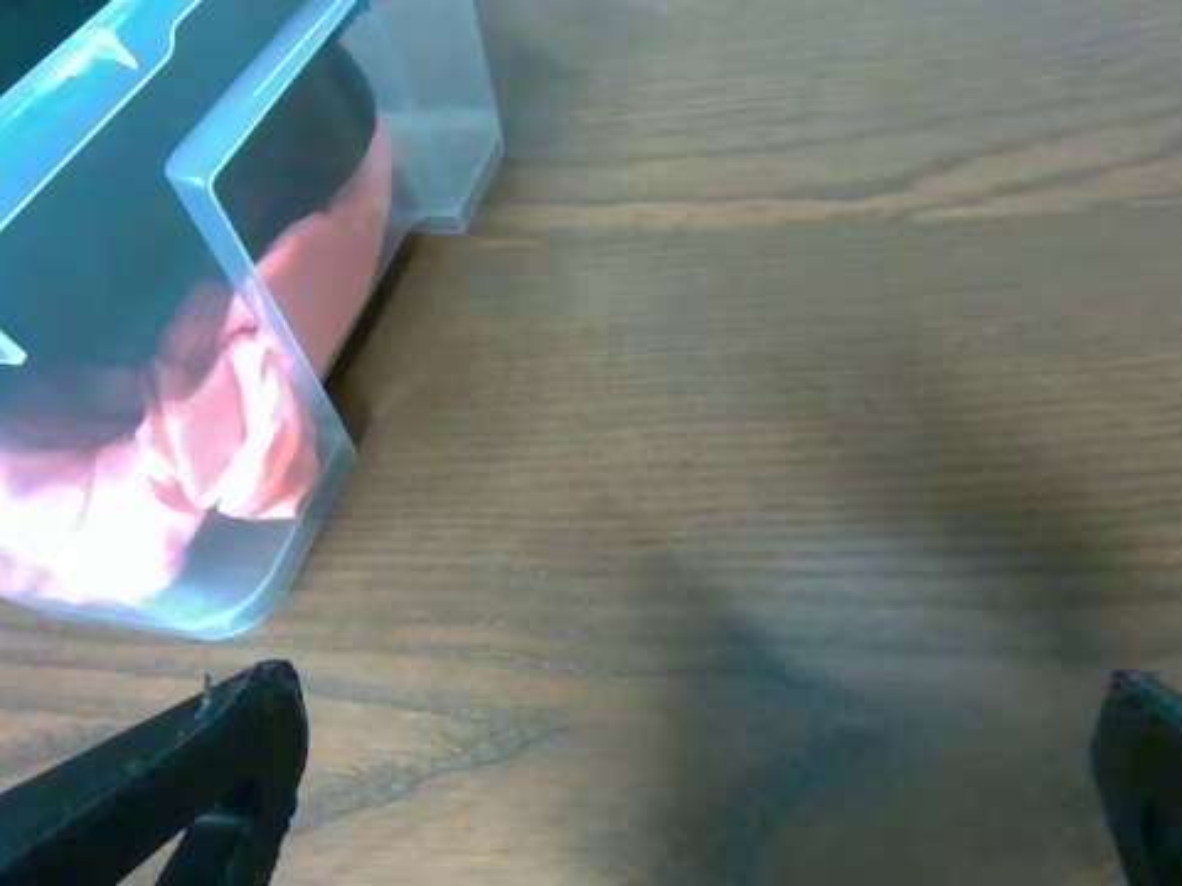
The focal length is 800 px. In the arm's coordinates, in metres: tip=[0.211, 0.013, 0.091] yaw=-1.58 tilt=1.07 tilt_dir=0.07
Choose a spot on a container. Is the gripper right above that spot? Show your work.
Container: at (183, 183)
Going straight down, the gripper lands at: (762, 868)
Offset right in the image ≈ -0.120 m
Offset up in the image ≈ 0.126 m
Image right, in the arm's axes = (cos(yaw), sin(yaw)) = (cos(-1.58), sin(-1.58)) = (-0.009, -1.000)
Image up, in the arm's axes = (-sin(yaw), cos(yaw)) = (1.000, -0.009)
Move = offset right × image right + offset up × image up = -0.120 × (-0.009, -1.000) + 0.126 × (1.000, -0.009) = (0.127, 0.119) m
Goal = tip + move = (0.211, 0.013) + (0.127, 0.119) = (0.338, 0.132) m
Distance to move = √(0.127² + 0.119²) = 0.174 m
Lined up (within 0.02 m)? 0.174 ≥ 0.02, so no
